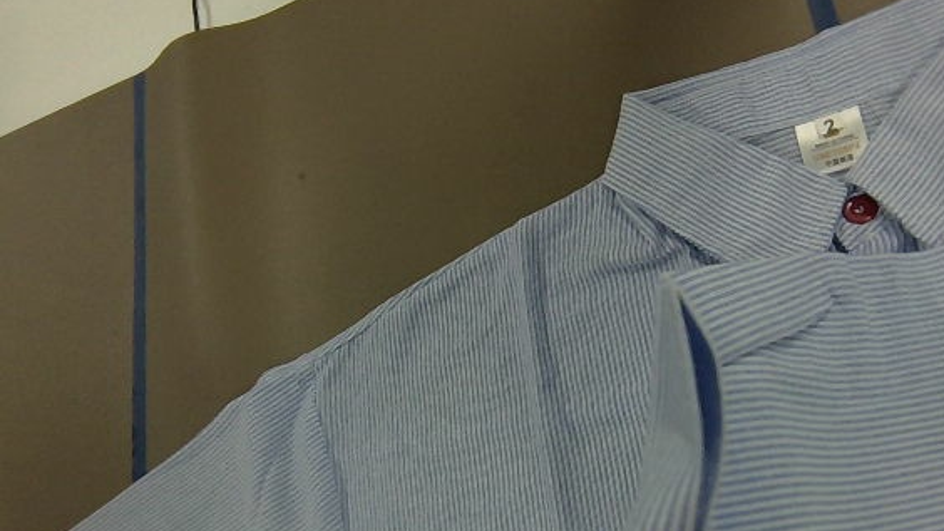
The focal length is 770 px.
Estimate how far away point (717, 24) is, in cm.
35.3
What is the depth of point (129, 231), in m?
0.471
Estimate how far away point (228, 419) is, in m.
0.408
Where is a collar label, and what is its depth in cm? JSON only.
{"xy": [831, 141], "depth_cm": 32.0}
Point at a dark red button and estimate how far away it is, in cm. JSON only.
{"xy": [861, 208], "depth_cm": 30.7}
